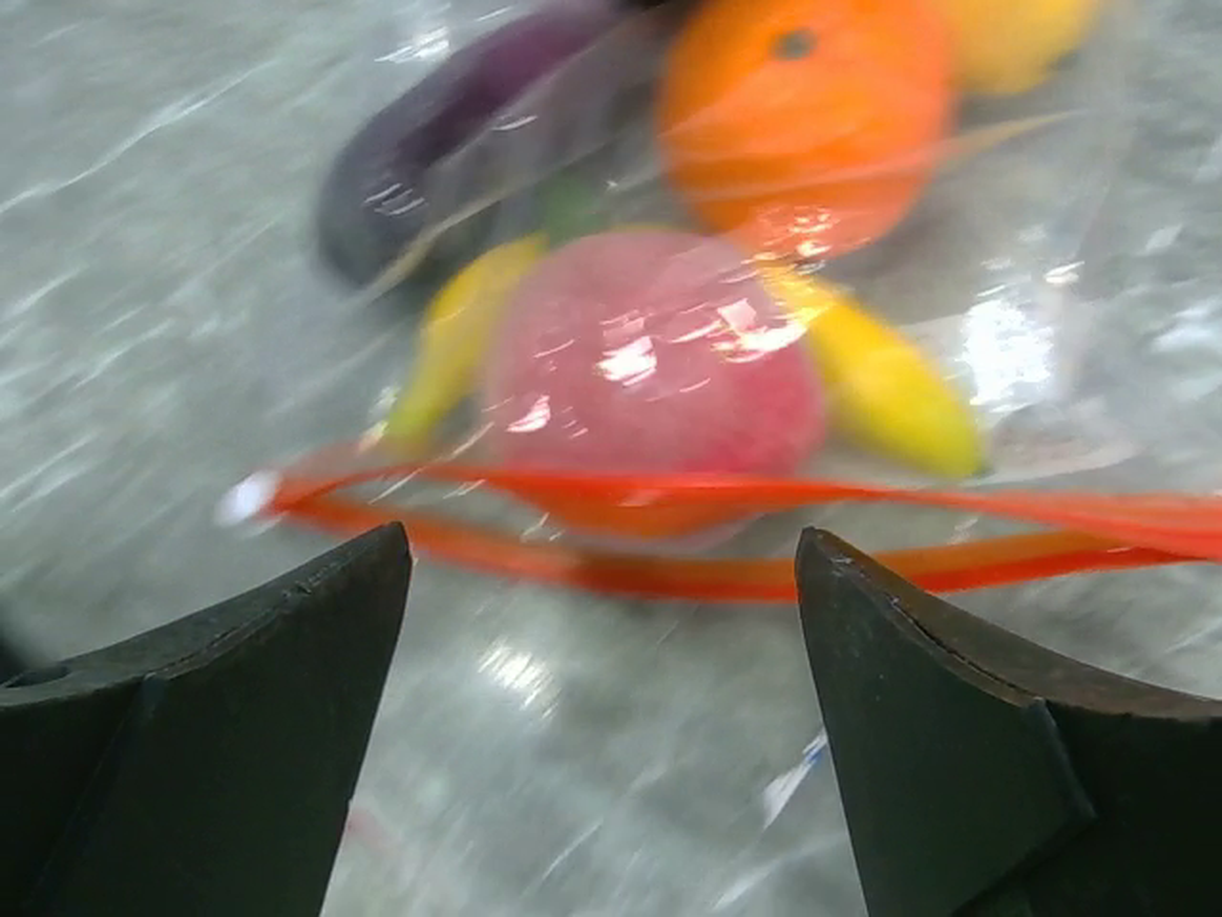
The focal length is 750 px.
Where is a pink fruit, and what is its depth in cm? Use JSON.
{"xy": [646, 354], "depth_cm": 19.5}
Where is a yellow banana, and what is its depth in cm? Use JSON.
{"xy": [892, 402], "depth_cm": 20.3}
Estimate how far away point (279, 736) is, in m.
0.095
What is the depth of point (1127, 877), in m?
0.055
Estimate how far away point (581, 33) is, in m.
0.230
